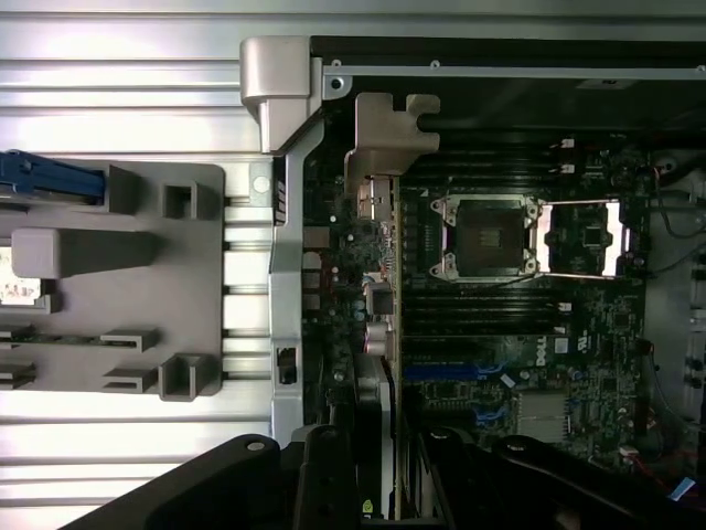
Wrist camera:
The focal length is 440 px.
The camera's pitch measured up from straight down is 4°.
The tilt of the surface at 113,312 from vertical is 88°.
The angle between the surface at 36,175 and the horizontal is 87°.
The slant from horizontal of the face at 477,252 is 1°.
